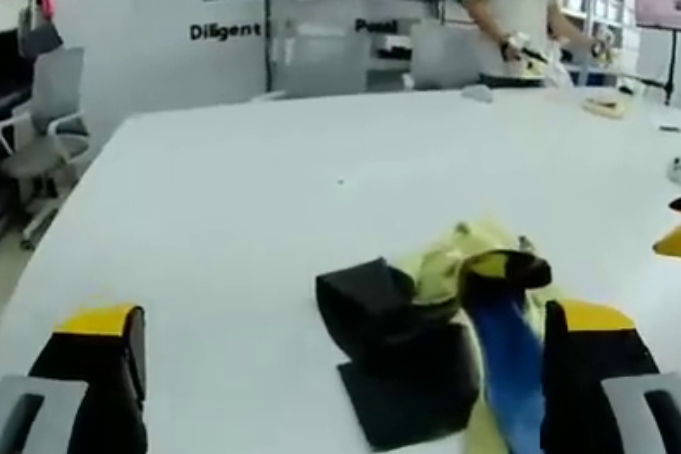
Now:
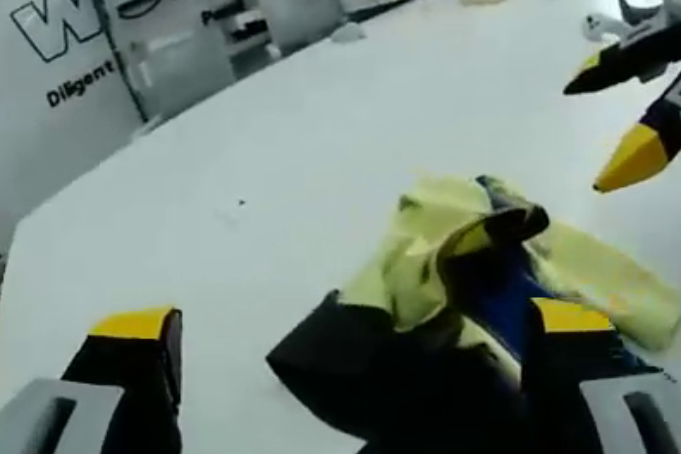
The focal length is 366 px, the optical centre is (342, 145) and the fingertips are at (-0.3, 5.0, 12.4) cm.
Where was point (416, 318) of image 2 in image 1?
[430, 298]
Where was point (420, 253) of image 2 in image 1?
[453, 257]
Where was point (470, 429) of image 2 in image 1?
[426, 381]
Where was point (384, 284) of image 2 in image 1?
[420, 267]
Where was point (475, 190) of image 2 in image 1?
[513, 241]
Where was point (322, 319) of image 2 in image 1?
[371, 269]
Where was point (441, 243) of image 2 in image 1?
[469, 256]
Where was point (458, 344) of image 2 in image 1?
[448, 322]
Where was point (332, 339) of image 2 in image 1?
[370, 283]
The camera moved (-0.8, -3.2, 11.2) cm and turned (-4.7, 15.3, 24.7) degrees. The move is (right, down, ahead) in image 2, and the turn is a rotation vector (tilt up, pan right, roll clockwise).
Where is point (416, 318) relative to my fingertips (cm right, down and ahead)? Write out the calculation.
Match in image 1: (430, 298)
Lens distortion: too large to triangulate
Depth ≈ 22.9 cm
Right of the camera ≈ 5.1 cm
Down from the camera ≈ 12.0 cm
Offset = (right, down, depth) - fingertips = (5.1, 12.0, 22.9) - (-0.3, 5.0, 12.4) = (5.4, 7.0, 10.5) cm
Between the fingers? no
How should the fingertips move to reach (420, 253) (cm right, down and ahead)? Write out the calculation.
Match in image 1: (453, 257)
Lens distortion: small
Without the rotation = (453, 257) rotated by (4.7, -15.3, -24.7) degrees = (381, 188)
Disparity in y = 188 - 253 = -65 px
Pixels from centre = 188 - 145 = 43 px
Depth = (focal length · move down - pixels from centre · move ahead) / disparity = (366 · (-3.2) - 43 · 11.2) / (-65) = (-1171.2 - 481.6) / (-65) = -1652.8 / (-65) = 25.4 cm
Right of the camera ≈ 5.7 cm
Down from the camera ≈ 7.9 cm
Offset = (right, down, depth) - fingertips = (5.7, 7.9, 25.4) - (-0.3, 5.0, 12.4) = (6.0, 2.9, 13.0) cm
Between the fingers? no
